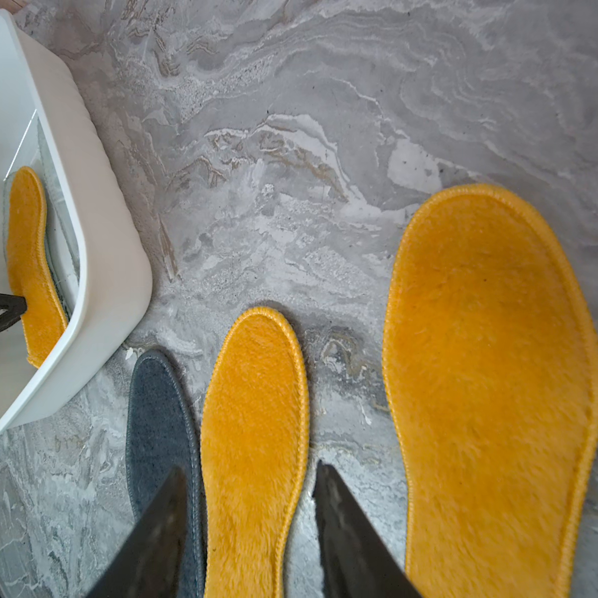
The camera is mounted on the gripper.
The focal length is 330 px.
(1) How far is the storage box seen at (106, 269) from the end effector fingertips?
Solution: 17.9cm, roughly.
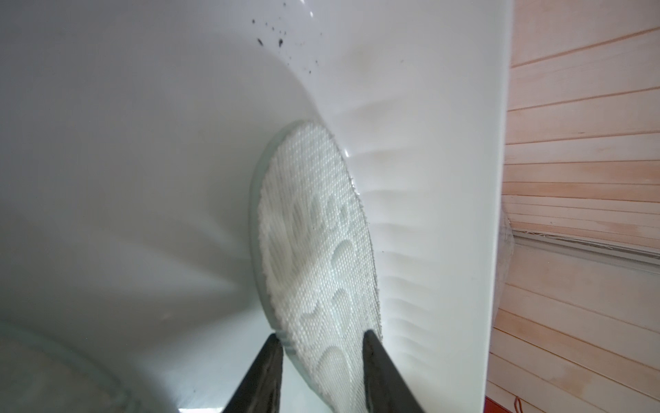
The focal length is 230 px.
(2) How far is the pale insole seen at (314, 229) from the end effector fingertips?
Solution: 4.6cm, roughly.
